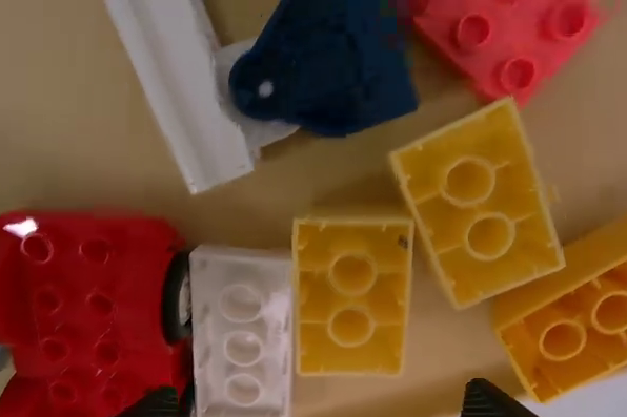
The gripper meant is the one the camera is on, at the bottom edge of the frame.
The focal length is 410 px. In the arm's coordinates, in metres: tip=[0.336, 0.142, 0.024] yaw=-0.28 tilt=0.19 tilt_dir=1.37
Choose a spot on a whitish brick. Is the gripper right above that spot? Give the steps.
Whitish brick: at (241, 342)
Spot straight below the gripper: (324, 347)
Offset right in the picture ≈ -0.027 m
Offset up in the picture ≈ -0.004 m
Picture right, in the arm's axes = (cos(yaw), sin(yaw)) = (cos(-0.28), sin(-0.28)) = (0.961, -0.276)
Picture up, in the arm's axes = (-sin(yaw), cos(yaw)) = (0.276, 0.961)
Move = offset right · picture right + offset up · picture up = -0.027 · (0.961, -0.276) + (-0.004) · (0.276, 0.961) = (-0.027, 0.004) m
New position = tip + move = (0.336, 0.142) + (-0.027, 0.004) = (0.309, 0.146) m
Distance to move = √((-0.027)² + 0.004²) = 0.027 m
Lined up (within 0.02 m)? 0.027 ≥ 0.02, so no
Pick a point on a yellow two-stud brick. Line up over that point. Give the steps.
Yellow two-stud brick: at (351, 297)
Spot straight below the gripper: (324, 347)
Offset right in the picture ≈ 0.008 m
Offset up in the picture ≈ 0.016 m
Picture right, in the arm's axes = (cos(yaw), sin(yaw)) = (cos(-0.28), sin(-0.28)) = (0.961, -0.276)
Picture up, in the arm's axes = (-sin(yaw), cos(yaw)) = (0.276, 0.961)
Move = offset right · picture right + offset up · picture up = 0.008 · (0.961, -0.276) + 0.016 · (0.276, 0.961) = (0.012, 0.013) m
New position = tip + move = (0.336, 0.142) + (0.012, 0.013) = (0.348, 0.155) m
Distance to move = √(0.012² + 0.013²) = 0.018 m
Lined up before moving (within 0.02 m)? 0.018 < 0.02, so yes
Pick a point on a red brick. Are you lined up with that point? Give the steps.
Red brick: at (502, 43)
Spot straight below the gripper: (324, 347)
Offset right in the picture ≈ 0.046 m
Offset up in the picture ≈ 0.083 m
Picture right, in the arm's axes = (cos(yaw), sin(yaw)) = (cos(-0.28), sin(-0.28)) = (0.961, -0.276)
Picture up, in the arm's axes = (-sin(yaw), cos(yaw)) = (0.276, 0.961)
Move = offset right · picture right + offset up · picture up = 0.046 · (0.961, -0.276) + 0.083 · (0.276, 0.961) = (0.067, 0.067) m
New position = tip + move = (0.336, 0.142) + (0.067, 0.067) = (0.403, 0.209) m
Distance to move = √(0.067² + 0.067²) = 0.095 m
Lined up (within 0.02 m)? 0.095 ≥ 0.02, so no
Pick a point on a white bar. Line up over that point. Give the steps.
White bar: at (181, 88)
Spot straight below the gripper: (324, 347)
Offset right in the picture ≈ -0.028 m
Offset up in the picture ≈ 0.070 m
Picture right, in the arm's axes = (cos(yaw), sin(yaw)) = (cos(-0.28), sin(-0.28)) = (0.961, -0.276)
Picture up, in the arm's axes = (-sin(yaw), cos(yaw)) = (0.276, 0.961)
Move = offset right · picture right + offset up · picture up = -0.028 · (0.961, -0.276) + 0.070 · (0.276, 0.961) = (-0.008, 0.075) m
New position = tip + move = (0.336, 0.142) + (-0.008, 0.075) = (0.328, 0.217) m
Distance to move = √((-0.008)² + 0.075²) = 0.075 m
Lined up before moving (within 0.02 m)? 0.075 ≥ 0.02, so no
